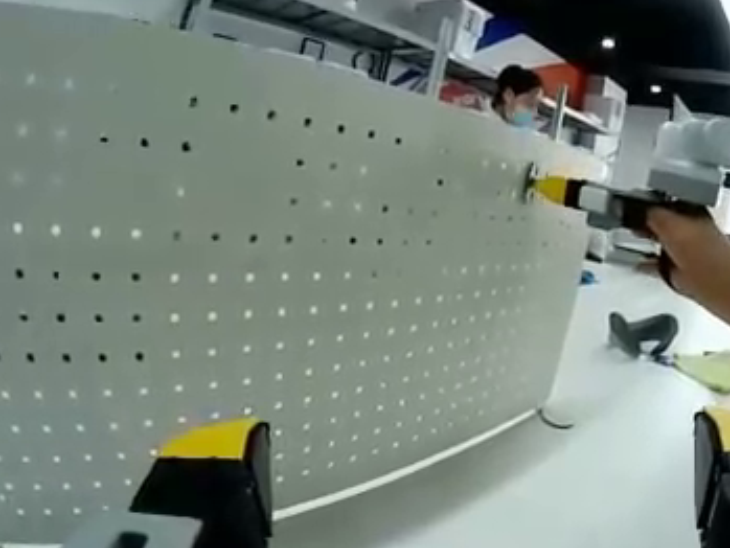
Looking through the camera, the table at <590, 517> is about 37.0cm away.
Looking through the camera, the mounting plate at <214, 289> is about 27.5cm away.
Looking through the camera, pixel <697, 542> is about 29.7cm away.
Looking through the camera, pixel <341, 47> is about 278.0cm away.
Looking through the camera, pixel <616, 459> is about 46.9cm away.
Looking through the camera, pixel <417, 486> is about 42.7cm away.
